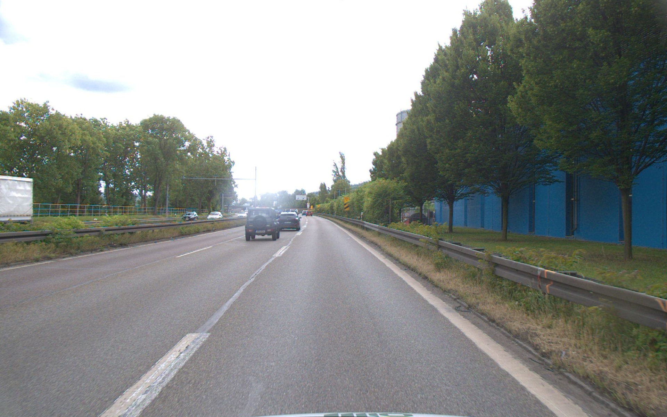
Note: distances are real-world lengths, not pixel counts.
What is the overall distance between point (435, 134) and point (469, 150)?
4.59 meters

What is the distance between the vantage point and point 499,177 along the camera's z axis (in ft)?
101

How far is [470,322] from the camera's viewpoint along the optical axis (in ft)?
25.4

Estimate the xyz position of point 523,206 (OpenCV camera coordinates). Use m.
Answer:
(14.36, 0.10, 43.71)

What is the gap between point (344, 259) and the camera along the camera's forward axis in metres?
17.6

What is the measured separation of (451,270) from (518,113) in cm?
1246

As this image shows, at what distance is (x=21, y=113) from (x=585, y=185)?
5113 centimetres

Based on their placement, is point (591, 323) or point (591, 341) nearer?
point (591, 341)

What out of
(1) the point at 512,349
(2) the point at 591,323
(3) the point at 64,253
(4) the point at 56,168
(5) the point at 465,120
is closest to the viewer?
(1) the point at 512,349

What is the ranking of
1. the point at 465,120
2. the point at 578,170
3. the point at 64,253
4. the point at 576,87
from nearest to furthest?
the point at 576,87 < the point at 64,253 < the point at 578,170 < the point at 465,120

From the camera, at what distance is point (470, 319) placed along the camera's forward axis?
793cm

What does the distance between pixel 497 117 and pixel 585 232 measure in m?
10.1

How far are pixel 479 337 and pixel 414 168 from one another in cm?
3698

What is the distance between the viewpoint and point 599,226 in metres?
31.6

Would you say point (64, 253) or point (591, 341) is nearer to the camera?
point (591, 341)

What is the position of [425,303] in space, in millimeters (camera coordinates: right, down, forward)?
(1441, 1556, 9337)

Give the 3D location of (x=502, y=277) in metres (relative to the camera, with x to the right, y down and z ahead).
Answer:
(2.73, 1.15, 9.36)

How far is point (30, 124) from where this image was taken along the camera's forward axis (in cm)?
5434

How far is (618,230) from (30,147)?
53.0 m

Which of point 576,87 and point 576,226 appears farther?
point 576,226

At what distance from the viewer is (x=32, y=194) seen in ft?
116

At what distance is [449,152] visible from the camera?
101 feet

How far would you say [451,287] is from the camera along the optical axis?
1030 cm
